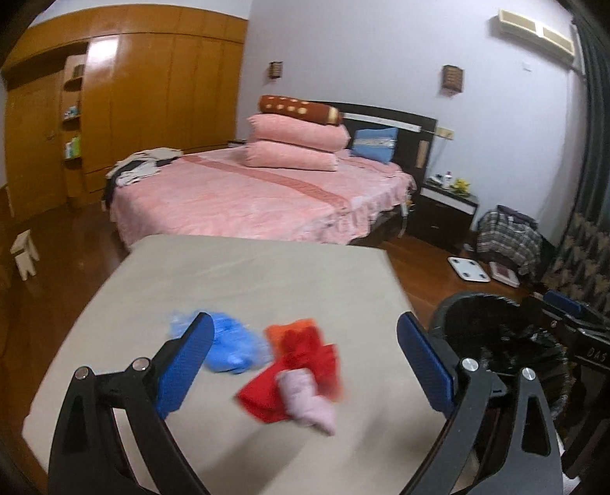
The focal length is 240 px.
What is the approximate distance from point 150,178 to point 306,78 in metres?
2.201

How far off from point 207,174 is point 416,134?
1.761 metres

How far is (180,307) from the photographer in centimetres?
33.0

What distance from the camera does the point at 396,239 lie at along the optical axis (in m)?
1.785

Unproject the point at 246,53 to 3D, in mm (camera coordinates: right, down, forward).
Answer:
(-883, -2965, 2671)

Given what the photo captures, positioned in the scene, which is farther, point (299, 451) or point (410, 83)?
point (410, 83)

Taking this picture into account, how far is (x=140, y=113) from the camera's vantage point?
6.713ft

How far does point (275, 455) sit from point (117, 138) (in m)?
3.187

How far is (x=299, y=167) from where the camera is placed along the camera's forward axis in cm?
141.9

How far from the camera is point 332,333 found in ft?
1.074

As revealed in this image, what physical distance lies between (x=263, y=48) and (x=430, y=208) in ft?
10.081

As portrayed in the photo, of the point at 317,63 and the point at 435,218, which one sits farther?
the point at 317,63

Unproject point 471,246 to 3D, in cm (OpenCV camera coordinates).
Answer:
(149.2, -1.6, 178.4)

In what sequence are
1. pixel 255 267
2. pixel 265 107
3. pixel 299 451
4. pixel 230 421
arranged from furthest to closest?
pixel 265 107 → pixel 255 267 → pixel 230 421 → pixel 299 451

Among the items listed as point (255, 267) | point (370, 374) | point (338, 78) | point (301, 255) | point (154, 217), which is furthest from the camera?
point (338, 78)

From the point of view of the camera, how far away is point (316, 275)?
447mm

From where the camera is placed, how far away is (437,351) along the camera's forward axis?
0.244ft

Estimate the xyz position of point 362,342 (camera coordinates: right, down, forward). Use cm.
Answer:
(8.1, 13.4, 31.5)

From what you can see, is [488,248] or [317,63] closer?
[488,248]

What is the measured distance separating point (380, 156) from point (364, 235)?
40.05 inches

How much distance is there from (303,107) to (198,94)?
7.525 feet

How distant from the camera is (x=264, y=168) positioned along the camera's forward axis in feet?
4.592

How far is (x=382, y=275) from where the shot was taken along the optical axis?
0.470m
